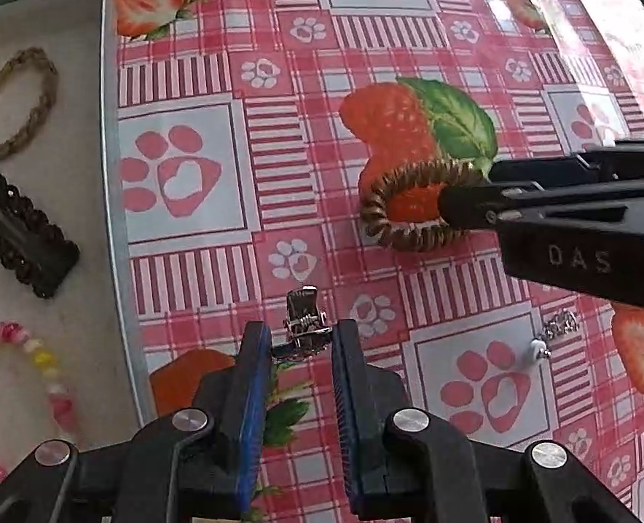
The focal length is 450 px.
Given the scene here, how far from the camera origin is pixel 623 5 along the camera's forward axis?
29.2 centimetres

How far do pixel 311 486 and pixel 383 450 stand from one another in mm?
112

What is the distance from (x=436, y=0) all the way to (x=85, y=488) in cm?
29.2

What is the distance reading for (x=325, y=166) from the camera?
7.95 inches

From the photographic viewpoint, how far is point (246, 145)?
19.7cm

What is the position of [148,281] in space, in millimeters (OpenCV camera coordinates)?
(-72, 9, 177)

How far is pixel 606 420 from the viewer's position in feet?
0.658

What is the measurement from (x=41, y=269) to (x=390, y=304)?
0.487 feet

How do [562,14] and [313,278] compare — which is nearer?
[313,278]

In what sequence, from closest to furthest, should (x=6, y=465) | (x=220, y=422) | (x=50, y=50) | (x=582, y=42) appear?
(x=220, y=422) < (x=6, y=465) < (x=50, y=50) < (x=582, y=42)

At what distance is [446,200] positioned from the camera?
0.188 m

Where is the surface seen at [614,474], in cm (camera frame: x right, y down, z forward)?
(16.5, 12.5, 19.5)

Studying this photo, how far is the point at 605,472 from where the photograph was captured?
19.4cm

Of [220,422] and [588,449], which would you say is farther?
[588,449]

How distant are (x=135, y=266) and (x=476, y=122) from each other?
0.184m

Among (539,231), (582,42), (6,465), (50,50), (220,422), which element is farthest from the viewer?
(582,42)

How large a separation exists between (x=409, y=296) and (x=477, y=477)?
0.132m

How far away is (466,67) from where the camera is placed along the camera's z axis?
231 mm

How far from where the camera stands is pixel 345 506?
17.3 centimetres

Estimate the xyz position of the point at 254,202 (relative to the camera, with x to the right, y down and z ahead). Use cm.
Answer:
(-2.9, -2.5, 19.2)

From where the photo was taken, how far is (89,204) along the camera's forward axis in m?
0.174

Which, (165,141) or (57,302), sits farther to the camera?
(165,141)

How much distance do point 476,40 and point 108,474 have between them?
276 millimetres
